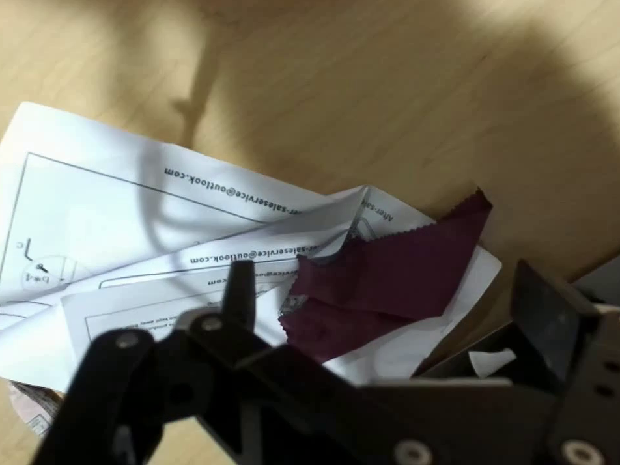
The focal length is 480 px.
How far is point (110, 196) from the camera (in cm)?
24.1
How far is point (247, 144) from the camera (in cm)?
28.2
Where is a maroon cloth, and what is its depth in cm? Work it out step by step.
Pixel: (385, 286)
Edge pixels: (279, 320), (473, 249)
Apparent span = √((473 - 279)² + (320 - 249)²) = 207 px
Physical span ≈ 13.1 cm
Distance = focal length · physical span / apparent span = 480 · 13.1 / 207 = 30.4 cm
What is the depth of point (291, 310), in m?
0.317
